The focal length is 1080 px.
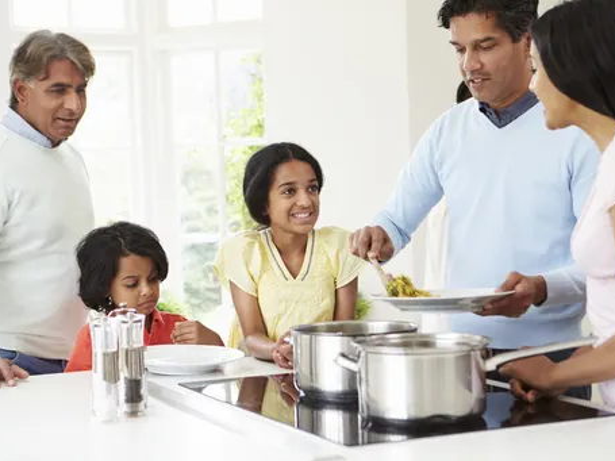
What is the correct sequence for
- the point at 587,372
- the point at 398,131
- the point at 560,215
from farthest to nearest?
the point at 398,131
the point at 560,215
the point at 587,372

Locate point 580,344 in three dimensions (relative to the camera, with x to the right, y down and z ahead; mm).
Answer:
(450, 187, 1762)

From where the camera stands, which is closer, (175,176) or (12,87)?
(12,87)

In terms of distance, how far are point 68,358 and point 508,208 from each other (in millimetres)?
1296

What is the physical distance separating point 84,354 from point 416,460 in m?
1.38

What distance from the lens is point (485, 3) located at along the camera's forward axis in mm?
2417

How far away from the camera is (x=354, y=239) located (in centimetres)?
258

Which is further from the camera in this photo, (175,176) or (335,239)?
(175,176)

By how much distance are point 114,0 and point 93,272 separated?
3.06 m

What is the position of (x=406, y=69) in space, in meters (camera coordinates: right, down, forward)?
(0.42, -0.68, 4.54)

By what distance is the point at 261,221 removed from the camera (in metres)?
2.96

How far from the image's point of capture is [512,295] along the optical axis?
2180mm

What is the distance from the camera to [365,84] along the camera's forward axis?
4.68m

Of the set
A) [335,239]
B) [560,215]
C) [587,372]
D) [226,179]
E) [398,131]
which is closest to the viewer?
[587,372]

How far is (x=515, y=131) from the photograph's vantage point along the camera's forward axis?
8.03 ft

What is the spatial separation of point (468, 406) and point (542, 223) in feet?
2.76

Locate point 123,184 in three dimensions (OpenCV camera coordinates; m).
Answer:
(-0.96, -0.24, 5.63)

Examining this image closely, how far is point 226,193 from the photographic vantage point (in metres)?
5.60

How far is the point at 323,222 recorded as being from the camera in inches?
192

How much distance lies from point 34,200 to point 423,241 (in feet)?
6.74

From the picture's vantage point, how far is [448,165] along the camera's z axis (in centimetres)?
257

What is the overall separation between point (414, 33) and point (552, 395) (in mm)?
2898

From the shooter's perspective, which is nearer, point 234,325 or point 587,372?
point 587,372
